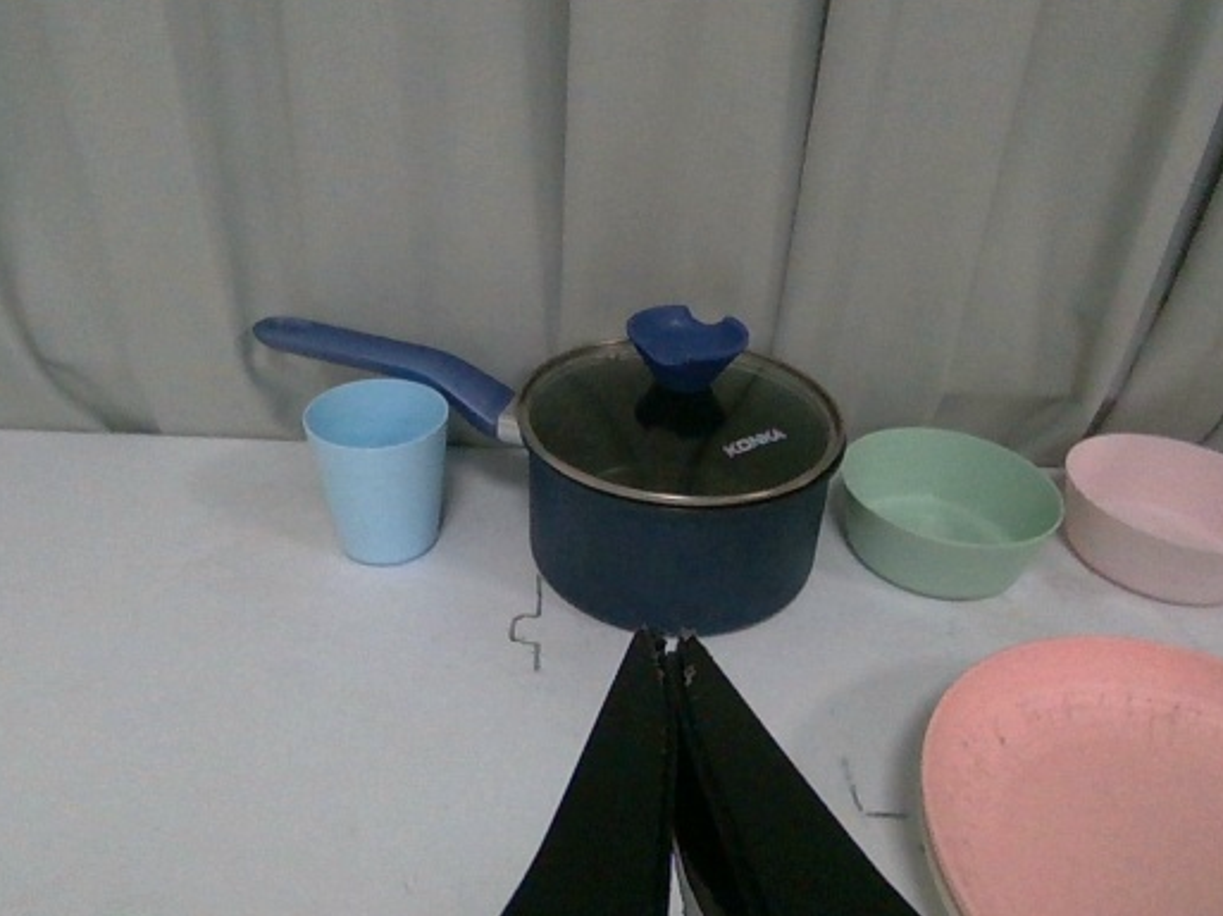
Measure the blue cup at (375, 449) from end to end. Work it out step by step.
Physical span: about 10.3 cm
Endpoints: (375, 380), (375, 564)
Span in the image = 564 - 380 = 184 px
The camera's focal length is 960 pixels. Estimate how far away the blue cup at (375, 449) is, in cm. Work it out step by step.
Distance = focal length * physical span / span in the image = 960 * 10.3 / 184 = 53.7 cm
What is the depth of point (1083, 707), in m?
0.430
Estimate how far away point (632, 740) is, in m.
0.080
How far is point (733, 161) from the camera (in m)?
0.500
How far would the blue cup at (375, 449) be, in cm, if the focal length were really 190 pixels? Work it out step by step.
Distance = focal length * physical span / span in the image = 190 * 10.3 / 184 = 10.6 cm
